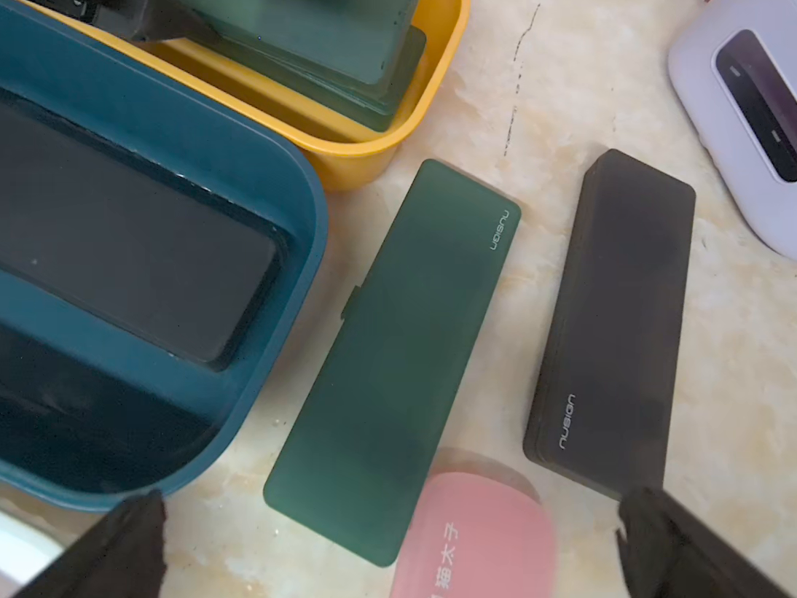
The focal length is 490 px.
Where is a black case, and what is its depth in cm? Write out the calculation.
Location: (604, 394)
Opposite edges: (587, 486), (653, 169)
Size in pixels = sqrt((653 - 587)^2 + (486 - 169)^2) = 324 px
True size ≈ 19.8 cm
Depth = focal length * true size / size in pixels = 490 * 19.8 / 324 = 29.9 cm
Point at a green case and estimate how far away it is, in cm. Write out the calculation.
Location: (351, 467)
Opposite edges: (324, 535), (481, 184)
Size in pixels = sqrt((481 - 324)^2 + (535 - 184)^2) = 385 px
True size ≈ 19.7 cm
Depth = focal length * true size / size in pixels = 490 * 19.7 / 385 = 25.1 cm
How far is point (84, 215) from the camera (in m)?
0.245
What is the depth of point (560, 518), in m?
0.270
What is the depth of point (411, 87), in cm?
31.7
